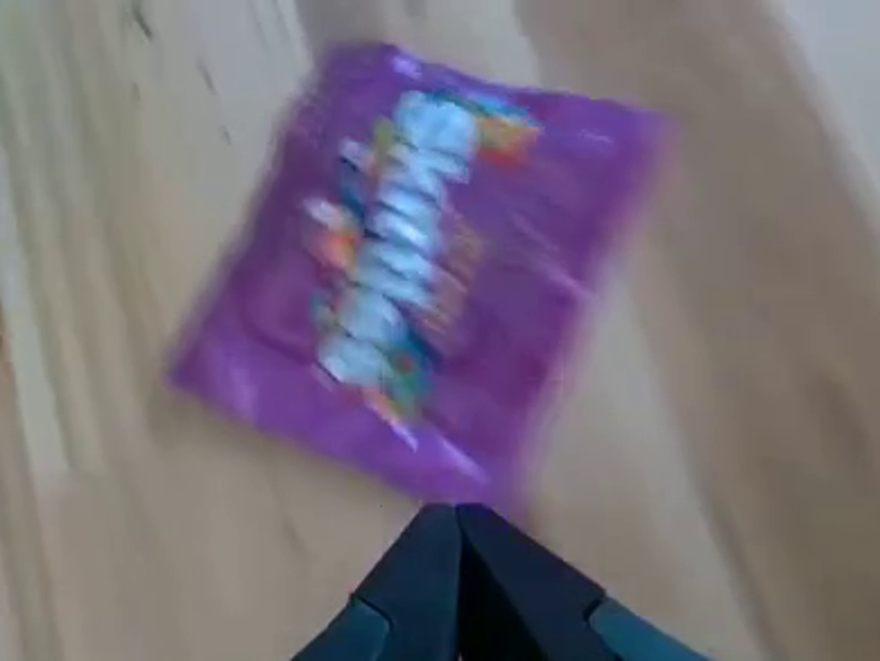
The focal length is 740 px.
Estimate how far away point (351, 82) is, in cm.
15.7
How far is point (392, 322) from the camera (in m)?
0.15
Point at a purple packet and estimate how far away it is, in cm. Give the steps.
Location: (385, 327)
Opposite edges: (334, 457), (488, 84)
Apparent size = sqrt((488 - 334)^2 + (457 - 84)^2) = 404 px
Physical size ≈ 8.2 cm
Distance from the camera = focal length * physical size / apparent size = 740 * 8.2 / 404 = 15.0 cm
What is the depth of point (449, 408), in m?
0.14
